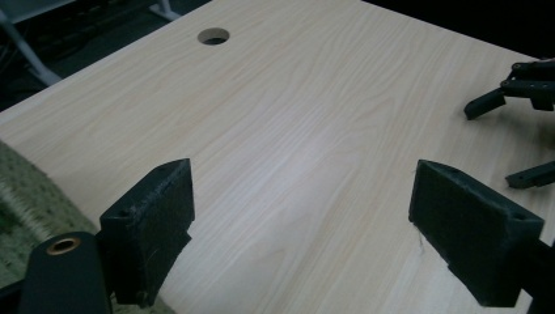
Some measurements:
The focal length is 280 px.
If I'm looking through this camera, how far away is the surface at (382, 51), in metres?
0.422 metres
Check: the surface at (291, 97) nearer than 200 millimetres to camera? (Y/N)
N
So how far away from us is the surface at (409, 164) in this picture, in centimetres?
30.1 centimetres
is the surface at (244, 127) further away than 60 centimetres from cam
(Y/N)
N
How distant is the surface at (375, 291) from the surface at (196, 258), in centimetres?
14.8 centimetres
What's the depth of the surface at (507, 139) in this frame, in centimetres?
32.5 centimetres
